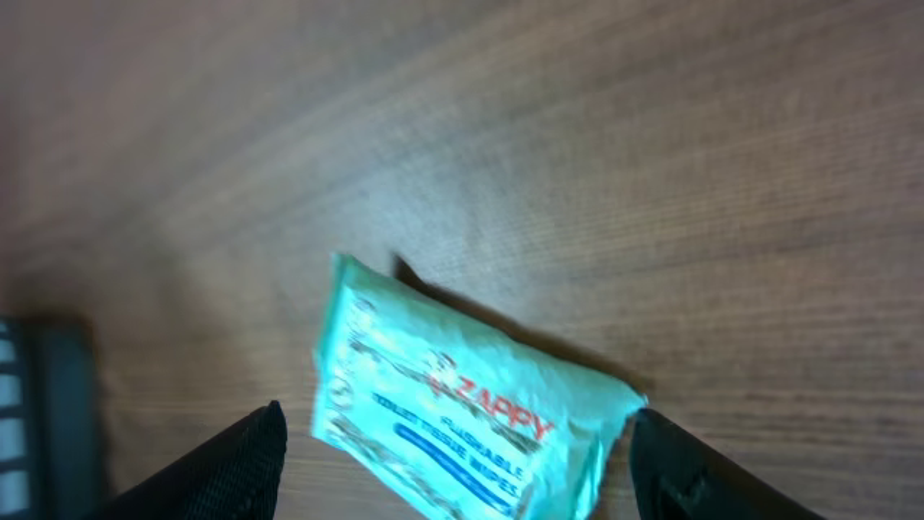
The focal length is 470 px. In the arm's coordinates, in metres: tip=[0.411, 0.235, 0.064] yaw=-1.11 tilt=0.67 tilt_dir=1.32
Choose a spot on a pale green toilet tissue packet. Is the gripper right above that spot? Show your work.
Pale green toilet tissue packet: pixel (482, 423)
Where the gripper would land: (551, 372)
Gap right in the picture ~ -0.019 m
Gap up in the picture ~ -0.016 m
Picture right, in the arm's axes = (cos(yaw), sin(yaw)) = (cos(-1.11), sin(-1.11)) = (0.445, -0.896)
Picture up, in the arm's axes = (-sin(yaw), cos(yaw)) = (0.896, 0.445)
Move = gap right * picture right + gap up * picture up = -0.019 * (0.445, -0.896) + (-0.016) * (0.896, 0.445) = (-0.023, 0.010) m
Target = tip + move = (0.411, 0.235) + (-0.023, 0.010) = (0.388, 0.245) m
Distance to move = sqrt((-0.023)**2 + 0.010**2) = 0.025 m
Lined up (within 0.02 m)? 0.025 >= 0.02, so no
